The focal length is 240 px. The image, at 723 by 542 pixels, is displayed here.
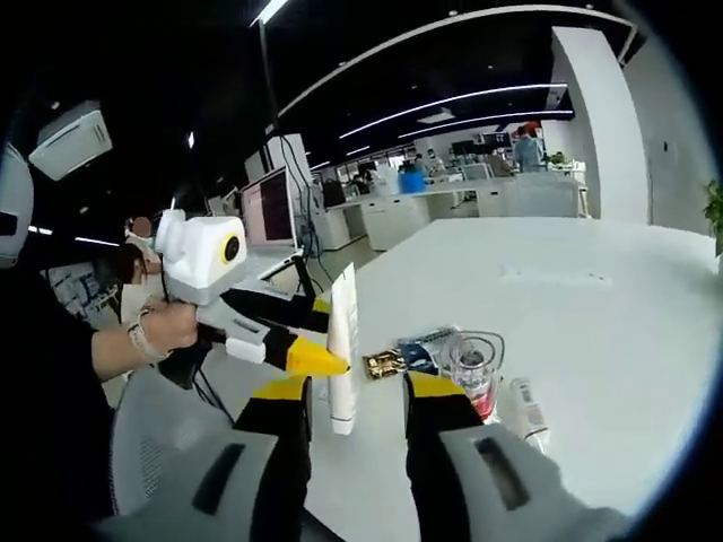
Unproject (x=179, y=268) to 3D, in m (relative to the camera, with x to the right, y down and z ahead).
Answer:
(-0.145, -0.001, 0.151)

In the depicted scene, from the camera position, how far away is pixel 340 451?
0.221 m

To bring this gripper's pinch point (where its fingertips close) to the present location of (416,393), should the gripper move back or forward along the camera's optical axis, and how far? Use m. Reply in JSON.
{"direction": "back", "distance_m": 0.037}

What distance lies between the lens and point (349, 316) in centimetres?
18.3

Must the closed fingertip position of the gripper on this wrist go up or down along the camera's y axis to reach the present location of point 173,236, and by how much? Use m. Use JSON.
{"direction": "up", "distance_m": 0.081}

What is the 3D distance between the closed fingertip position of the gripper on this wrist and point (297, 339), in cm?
7.8

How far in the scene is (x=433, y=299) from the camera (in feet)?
1.602

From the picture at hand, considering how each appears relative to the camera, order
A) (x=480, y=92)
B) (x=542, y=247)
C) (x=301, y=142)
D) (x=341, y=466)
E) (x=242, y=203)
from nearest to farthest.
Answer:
1. (x=341, y=466)
2. (x=542, y=247)
3. (x=242, y=203)
4. (x=480, y=92)
5. (x=301, y=142)

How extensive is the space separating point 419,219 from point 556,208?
6.162 feet

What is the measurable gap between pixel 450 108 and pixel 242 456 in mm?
6004

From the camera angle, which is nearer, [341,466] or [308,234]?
[341,466]

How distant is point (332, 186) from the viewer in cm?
365.9

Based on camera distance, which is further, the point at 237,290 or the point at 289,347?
the point at 237,290

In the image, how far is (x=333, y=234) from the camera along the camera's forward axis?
377.3 cm

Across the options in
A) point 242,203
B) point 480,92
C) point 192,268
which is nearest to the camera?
point 192,268

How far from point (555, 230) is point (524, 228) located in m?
0.128

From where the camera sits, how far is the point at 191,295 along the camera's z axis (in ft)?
0.512

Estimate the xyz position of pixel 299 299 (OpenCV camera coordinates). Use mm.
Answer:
(-57, 29, 224)

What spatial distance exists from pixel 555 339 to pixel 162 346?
1.672 feet

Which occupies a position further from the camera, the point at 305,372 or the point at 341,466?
the point at 341,466

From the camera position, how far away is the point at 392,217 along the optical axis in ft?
9.397

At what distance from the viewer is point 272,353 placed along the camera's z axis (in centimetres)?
16.6

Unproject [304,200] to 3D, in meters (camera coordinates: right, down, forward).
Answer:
(-0.969, -1.229, 4.009)

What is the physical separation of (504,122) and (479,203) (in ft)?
11.989

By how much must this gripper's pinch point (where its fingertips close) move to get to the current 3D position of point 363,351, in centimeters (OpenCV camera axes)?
(-0.5, 8.6, 26.6)

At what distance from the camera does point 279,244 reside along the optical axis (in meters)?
0.662

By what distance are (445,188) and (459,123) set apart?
3322 millimetres
